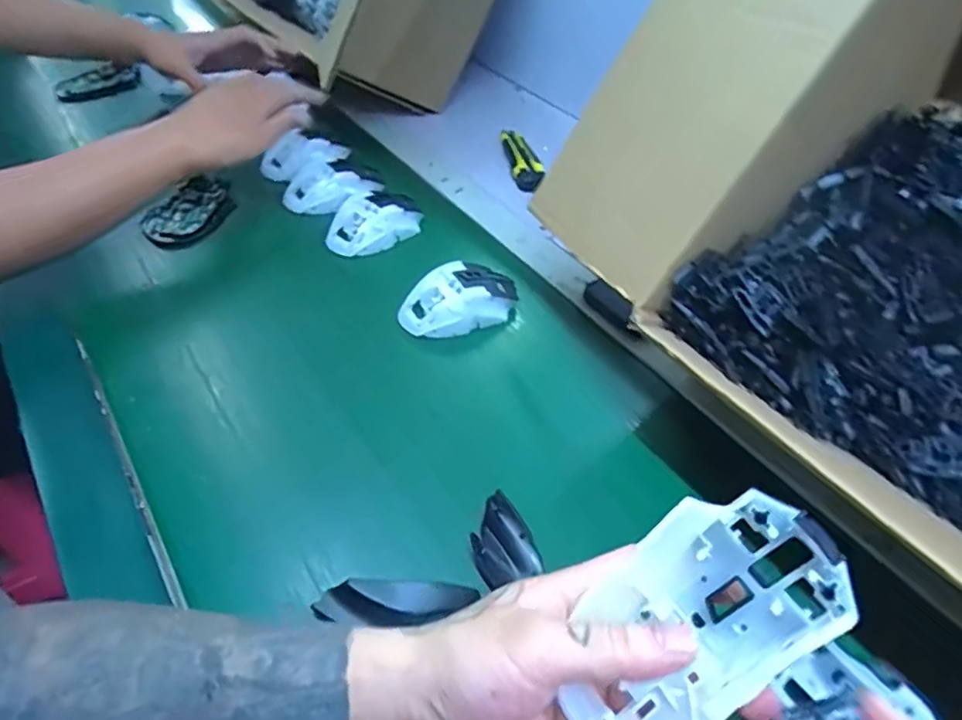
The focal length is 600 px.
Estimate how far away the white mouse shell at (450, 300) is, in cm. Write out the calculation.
Opposite edges: (397, 316), (514, 282)
Real span: about 11.5 cm
Apparent span = sqrt((514 - 397)^2 + (316 - 282)^2) = 122 px
Distance = focal length * real span / apparent span = 600 * 11.5 / 122 = 56.6 cm
